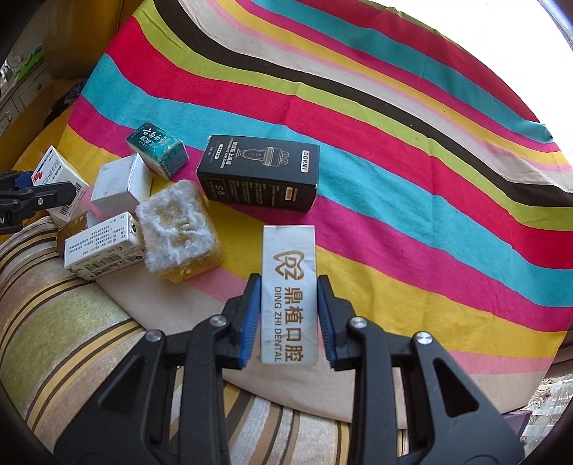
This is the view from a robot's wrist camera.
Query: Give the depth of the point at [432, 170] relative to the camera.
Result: ~21.8 centimeters.
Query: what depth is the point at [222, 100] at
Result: ~23.2 centimeters.
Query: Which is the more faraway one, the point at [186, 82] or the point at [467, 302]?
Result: The point at [186, 82].
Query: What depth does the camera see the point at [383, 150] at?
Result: ~21.9 centimeters.
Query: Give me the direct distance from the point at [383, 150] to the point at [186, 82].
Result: ~28.4 centimeters.
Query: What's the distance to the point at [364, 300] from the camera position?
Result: ~14.7 centimeters.
